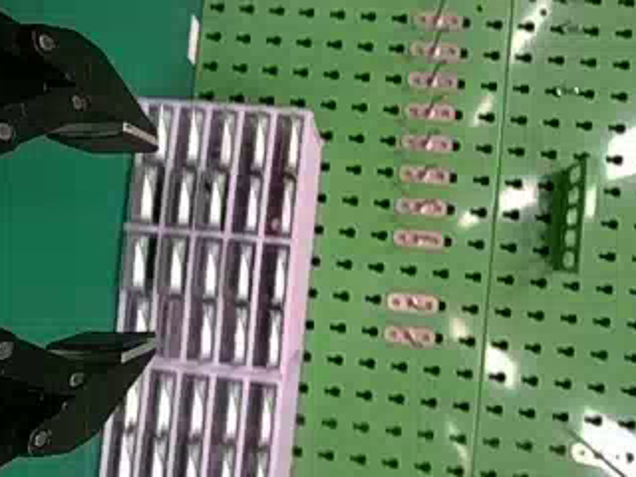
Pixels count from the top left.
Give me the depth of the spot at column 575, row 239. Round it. 65 centimeters or so.
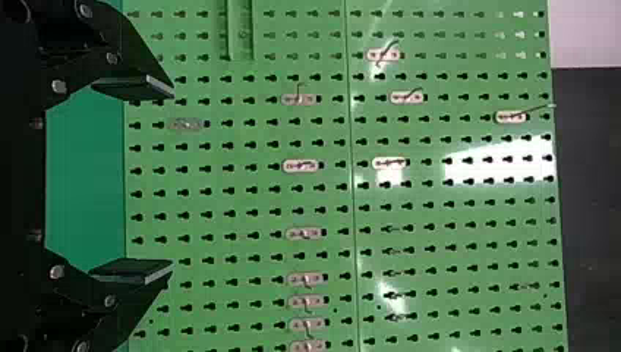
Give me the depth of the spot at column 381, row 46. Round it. 83 centimeters or so.
